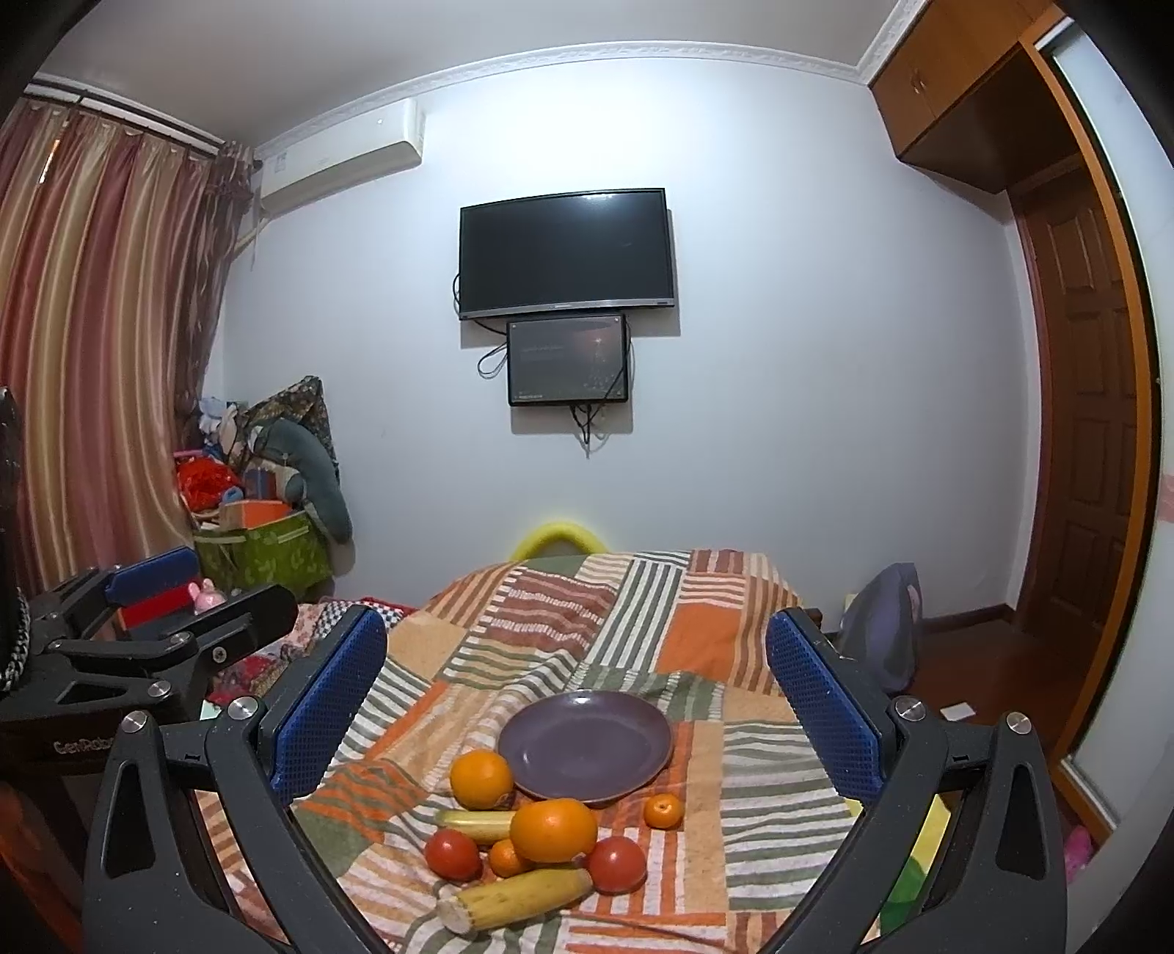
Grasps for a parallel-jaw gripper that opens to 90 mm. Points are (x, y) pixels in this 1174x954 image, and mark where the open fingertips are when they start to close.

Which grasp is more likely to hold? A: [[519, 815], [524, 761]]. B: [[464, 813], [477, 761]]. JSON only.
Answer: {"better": "B", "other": "slips"}

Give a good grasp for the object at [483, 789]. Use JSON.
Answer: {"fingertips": [[442, 794], [523, 776]]}

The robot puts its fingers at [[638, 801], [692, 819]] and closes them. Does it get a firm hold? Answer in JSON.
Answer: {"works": true}

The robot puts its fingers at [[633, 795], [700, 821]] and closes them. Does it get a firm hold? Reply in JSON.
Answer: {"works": true}

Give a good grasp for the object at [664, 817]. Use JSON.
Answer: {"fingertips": [[633, 809], [693, 816]]}

